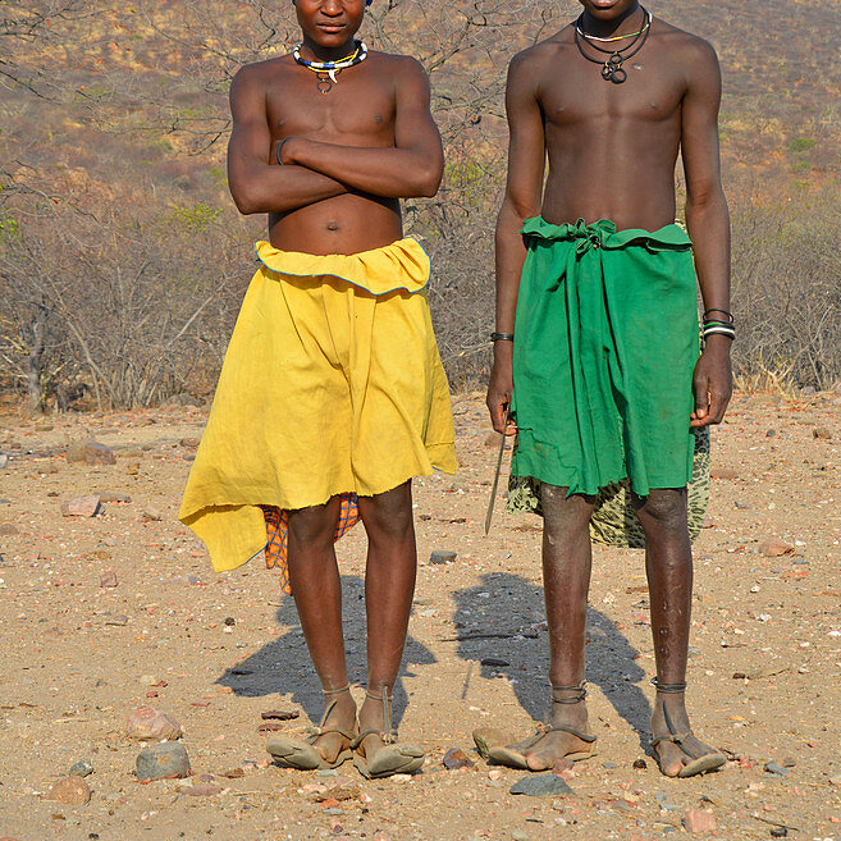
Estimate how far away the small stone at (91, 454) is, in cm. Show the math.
Edge pixels: (67, 451), (115, 455)
Real size ≈ 30.1 cm
Apparent size = √((115 - 67)² + (455 - 451)²) = 48 px
Focal length ≈ 1250 px
Distance from the camera = focal length · real size / apparent size = 1250 · 30.1 / 48 = 783.9 cm
